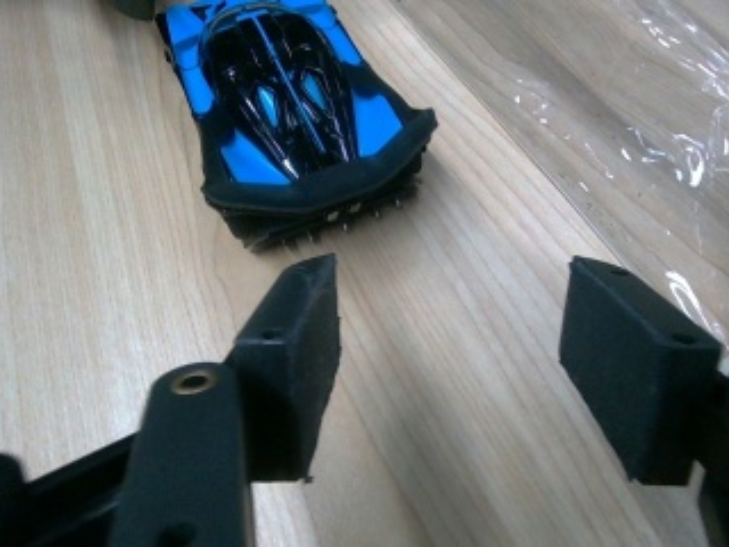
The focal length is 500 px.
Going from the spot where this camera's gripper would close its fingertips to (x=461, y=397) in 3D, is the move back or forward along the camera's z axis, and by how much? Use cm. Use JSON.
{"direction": "forward", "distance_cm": 1.9}

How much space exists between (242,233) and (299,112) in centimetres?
4.1

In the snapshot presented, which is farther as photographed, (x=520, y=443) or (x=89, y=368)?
(x=89, y=368)

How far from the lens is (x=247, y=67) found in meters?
0.17

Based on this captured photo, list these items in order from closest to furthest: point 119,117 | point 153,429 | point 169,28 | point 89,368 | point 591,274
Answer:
point 153,429 < point 591,274 < point 89,368 < point 169,28 < point 119,117

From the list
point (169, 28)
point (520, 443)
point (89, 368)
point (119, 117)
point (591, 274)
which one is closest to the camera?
point (591, 274)

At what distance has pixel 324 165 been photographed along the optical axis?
5.59 inches

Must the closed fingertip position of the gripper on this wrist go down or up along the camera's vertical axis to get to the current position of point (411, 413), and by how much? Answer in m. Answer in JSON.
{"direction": "down", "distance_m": 0.028}

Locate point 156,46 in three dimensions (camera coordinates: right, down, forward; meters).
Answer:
(-0.094, -0.103, 0.231)

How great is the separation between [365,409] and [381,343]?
0.02 m

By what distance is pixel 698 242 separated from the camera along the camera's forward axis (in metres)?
0.15

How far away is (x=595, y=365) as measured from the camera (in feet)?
0.28

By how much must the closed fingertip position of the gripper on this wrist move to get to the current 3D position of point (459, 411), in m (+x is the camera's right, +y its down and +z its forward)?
(0.008, 0.028, 0.017)

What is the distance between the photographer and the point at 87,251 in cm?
17.0

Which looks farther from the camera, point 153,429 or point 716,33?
point 716,33

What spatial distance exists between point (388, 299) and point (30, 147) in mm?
158

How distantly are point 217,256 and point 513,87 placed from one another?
13.1 cm

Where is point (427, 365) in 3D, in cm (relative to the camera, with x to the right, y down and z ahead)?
(1.8, 2.6, 13.6)

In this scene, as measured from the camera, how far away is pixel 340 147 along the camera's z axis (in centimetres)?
14.5

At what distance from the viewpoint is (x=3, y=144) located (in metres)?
0.20

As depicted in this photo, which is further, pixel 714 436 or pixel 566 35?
pixel 566 35

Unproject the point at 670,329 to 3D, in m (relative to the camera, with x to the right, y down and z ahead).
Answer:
(0.046, 0.008, 0.070)

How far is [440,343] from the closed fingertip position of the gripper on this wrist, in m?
0.03

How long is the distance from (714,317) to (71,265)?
199 mm

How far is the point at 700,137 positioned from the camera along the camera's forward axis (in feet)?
0.56

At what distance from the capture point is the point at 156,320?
0.15 m
